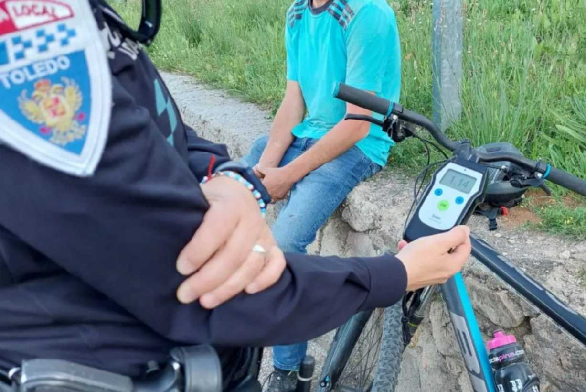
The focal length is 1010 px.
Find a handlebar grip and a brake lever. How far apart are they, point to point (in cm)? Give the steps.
Handlebar grip: at (363, 99), depth ≈ 182.6 cm
Brake lever: at (388, 126), depth ≈ 187.4 cm
Gap across the image ≈ 6.8 cm
Depth gap = 187.4 − 182.6 = 4.8 cm
Straight-line distance = √(gap across the image² + depth gap²) = √(6.8² + 4.8²) = 8.3 cm
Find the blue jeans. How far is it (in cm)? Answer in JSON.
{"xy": [310, 210], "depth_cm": 252.7}
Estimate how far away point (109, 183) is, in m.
1.21
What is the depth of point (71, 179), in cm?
119.7
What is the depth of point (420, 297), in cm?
196.0
